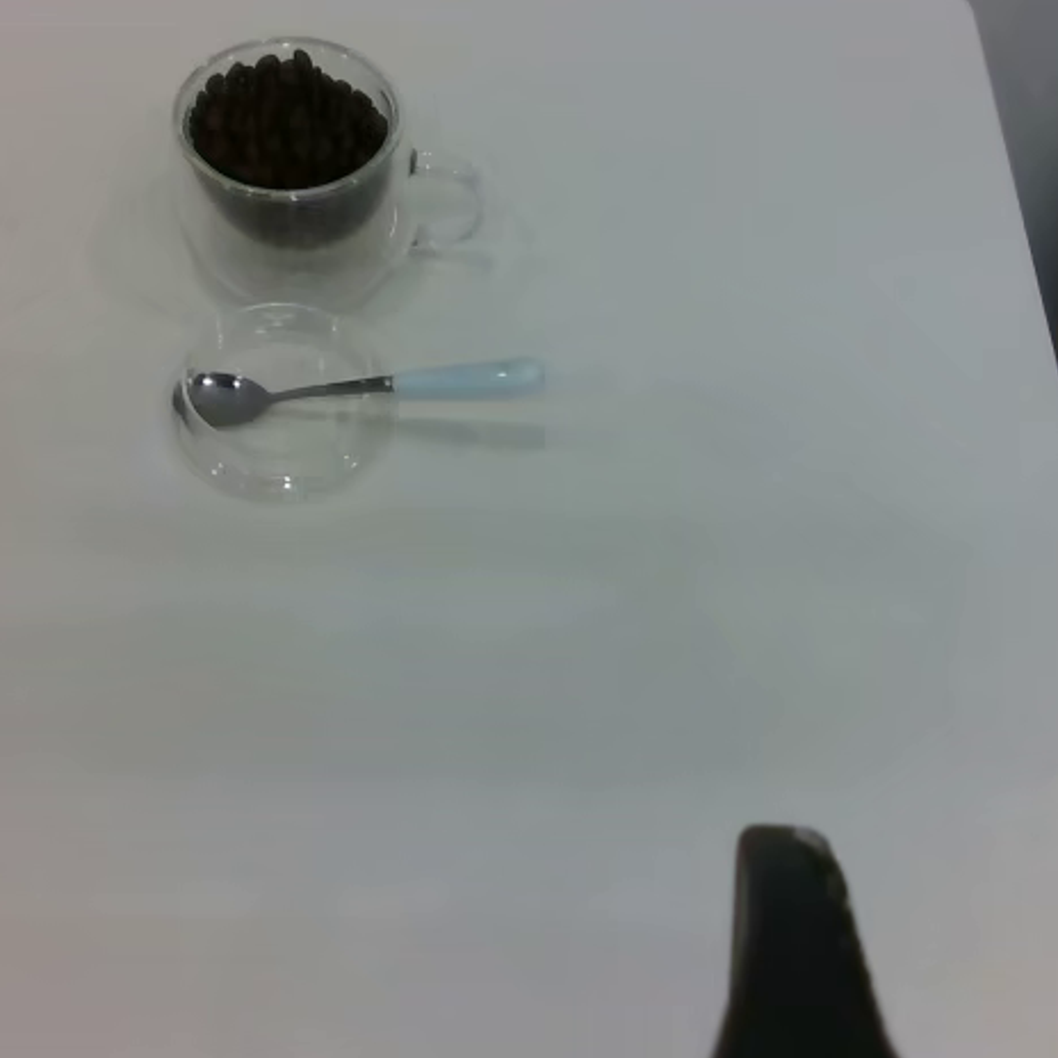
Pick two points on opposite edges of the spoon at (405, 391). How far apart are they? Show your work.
Real size ≈ 13.9 cm
Opposite edges: (191, 401), (539, 386)
Size in the image = √((539 - 191)² + (401 - 386)²) = 348 px
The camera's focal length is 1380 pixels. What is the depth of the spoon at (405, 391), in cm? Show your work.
Distance from the camera = focal length × real size / size in the image = 1380 × 13.9 / 348 = 55.1 cm
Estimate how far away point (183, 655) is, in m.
0.500
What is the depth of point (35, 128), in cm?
62.3
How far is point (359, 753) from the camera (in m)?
0.486
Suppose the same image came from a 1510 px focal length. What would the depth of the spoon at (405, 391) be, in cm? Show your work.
Distance from the camera = focal length × real size / size in the image = 1510 × 13.9 / 348 = 60.3 cm
